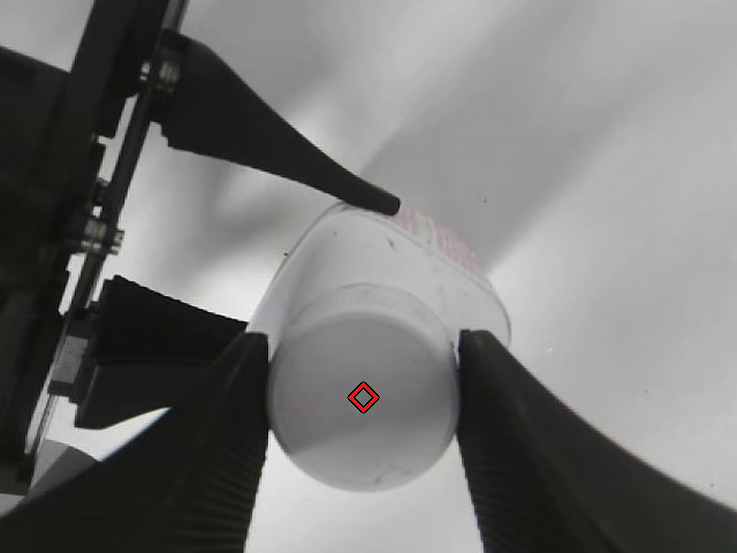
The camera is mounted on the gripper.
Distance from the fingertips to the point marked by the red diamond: 13 mm.
